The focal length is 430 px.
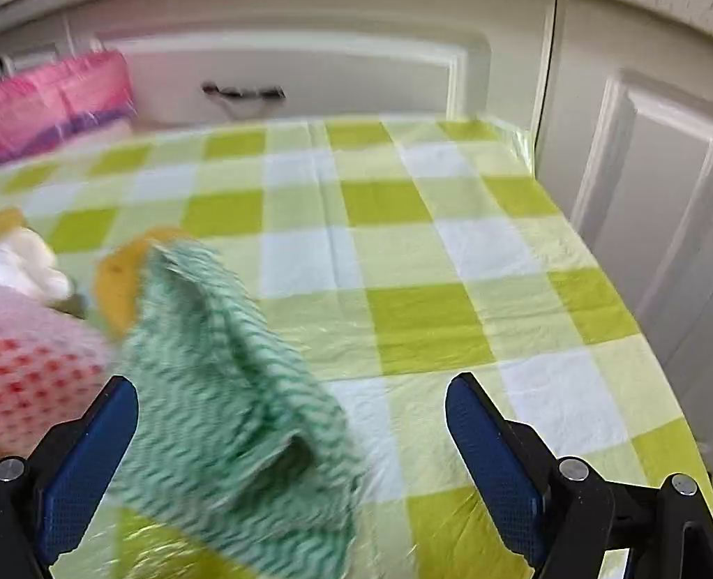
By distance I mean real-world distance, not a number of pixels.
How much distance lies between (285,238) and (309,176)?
0.262 ft

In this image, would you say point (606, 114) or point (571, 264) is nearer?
point (571, 264)

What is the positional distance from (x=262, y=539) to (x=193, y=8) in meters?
0.571

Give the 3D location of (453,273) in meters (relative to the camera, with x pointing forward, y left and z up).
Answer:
(0.246, -0.057, 0.009)

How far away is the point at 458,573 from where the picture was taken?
0.428 feet

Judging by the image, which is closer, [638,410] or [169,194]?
[638,410]

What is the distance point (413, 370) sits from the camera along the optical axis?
19.7 centimetres

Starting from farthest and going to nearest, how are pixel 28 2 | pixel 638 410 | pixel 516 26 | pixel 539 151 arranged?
pixel 28 2 → pixel 539 151 → pixel 516 26 → pixel 638 410

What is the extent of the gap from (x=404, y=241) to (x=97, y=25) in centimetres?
63.3

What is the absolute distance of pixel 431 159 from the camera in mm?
346

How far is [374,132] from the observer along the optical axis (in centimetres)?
38.4

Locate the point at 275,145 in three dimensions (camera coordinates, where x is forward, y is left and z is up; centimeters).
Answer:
(36.2, 7.0, 12.8)

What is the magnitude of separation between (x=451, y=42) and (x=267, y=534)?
43.5 cm

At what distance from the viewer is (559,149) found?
40.6cm

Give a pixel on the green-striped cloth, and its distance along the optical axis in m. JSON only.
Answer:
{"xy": [234, 408], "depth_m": 0.152}

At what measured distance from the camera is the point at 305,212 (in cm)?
28.5

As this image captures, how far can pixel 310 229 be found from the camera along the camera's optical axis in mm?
272

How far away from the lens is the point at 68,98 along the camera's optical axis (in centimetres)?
37.9
